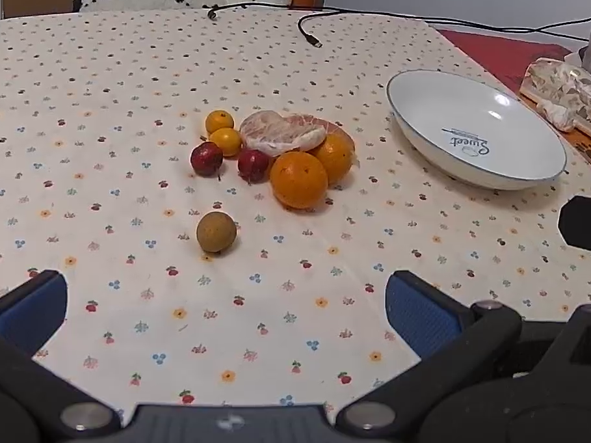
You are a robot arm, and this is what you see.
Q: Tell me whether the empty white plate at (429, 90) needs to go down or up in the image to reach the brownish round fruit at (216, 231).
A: down
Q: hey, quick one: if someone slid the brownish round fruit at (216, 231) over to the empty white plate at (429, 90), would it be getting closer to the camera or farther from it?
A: farther
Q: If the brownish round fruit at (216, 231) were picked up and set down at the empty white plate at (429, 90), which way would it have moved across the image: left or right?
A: right
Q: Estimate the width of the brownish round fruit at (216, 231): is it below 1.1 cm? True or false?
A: False
